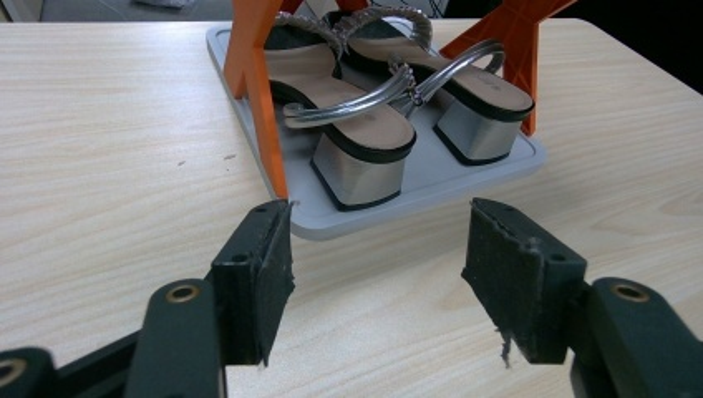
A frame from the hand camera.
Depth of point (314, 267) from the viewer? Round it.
22 cm
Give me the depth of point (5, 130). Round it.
24 cm
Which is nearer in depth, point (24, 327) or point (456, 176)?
Point (24, 327)
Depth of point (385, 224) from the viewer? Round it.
25 cm
